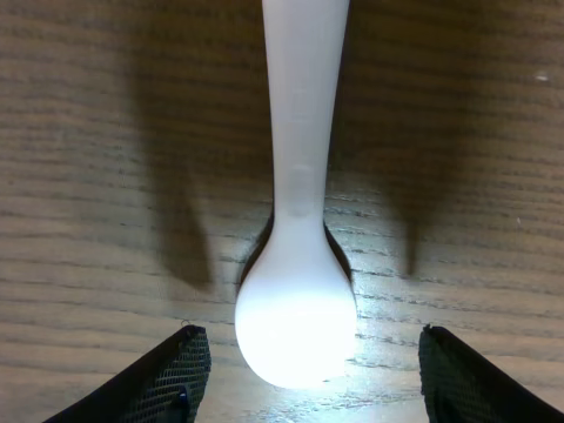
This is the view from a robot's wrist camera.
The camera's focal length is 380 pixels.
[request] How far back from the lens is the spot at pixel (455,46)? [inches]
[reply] 3
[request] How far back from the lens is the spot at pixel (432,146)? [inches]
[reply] 4
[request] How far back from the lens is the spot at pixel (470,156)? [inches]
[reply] 4
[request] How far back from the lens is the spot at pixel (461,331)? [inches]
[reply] 4
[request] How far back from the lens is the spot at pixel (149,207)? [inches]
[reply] 4
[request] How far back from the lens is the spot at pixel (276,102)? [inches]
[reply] 3
